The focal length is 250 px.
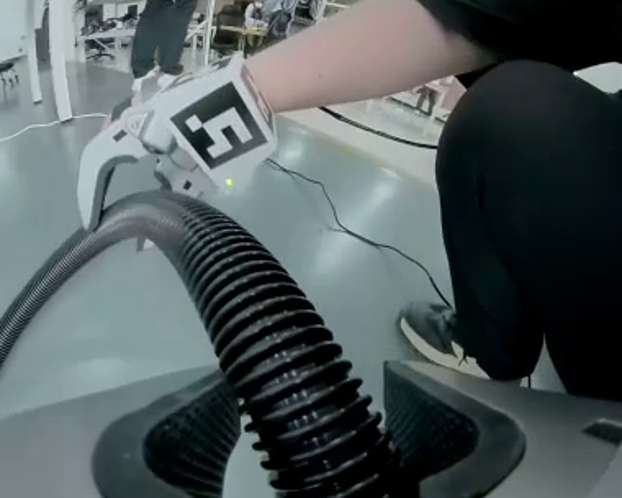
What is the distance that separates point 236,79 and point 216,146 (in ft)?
0.17

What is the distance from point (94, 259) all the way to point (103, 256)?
0.02 meters

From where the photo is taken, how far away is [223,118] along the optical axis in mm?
160

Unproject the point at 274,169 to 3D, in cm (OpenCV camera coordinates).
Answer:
(-12.5, -26.9, 80.5)

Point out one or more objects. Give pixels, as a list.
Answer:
- hose [267,321]

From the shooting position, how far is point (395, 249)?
0.66m

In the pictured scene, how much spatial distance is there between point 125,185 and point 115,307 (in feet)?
1.24

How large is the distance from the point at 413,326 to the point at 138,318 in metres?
0.50

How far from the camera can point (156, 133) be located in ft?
0.52

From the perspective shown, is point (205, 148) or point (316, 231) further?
point (316, 231)

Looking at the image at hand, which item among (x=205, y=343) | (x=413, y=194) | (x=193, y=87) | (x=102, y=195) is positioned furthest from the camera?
(x=413, y=194)

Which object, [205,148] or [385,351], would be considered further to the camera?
[385,351]

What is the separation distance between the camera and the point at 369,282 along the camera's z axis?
0.56 metres

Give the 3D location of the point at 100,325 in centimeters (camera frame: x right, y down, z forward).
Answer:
(-35.6, 13.1, 33.6)

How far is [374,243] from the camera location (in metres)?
0.66

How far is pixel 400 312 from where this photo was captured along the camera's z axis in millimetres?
512

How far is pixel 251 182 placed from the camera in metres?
0.72

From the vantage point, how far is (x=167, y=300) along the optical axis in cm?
40.6
